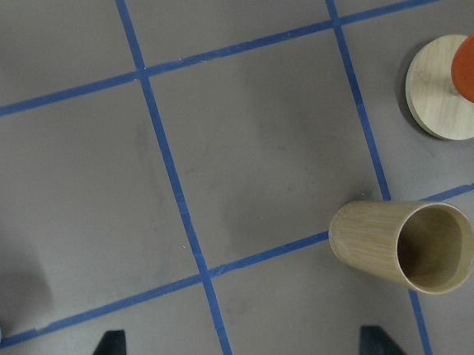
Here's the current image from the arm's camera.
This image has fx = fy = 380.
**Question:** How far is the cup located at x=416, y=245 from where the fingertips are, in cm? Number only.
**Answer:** 32.1

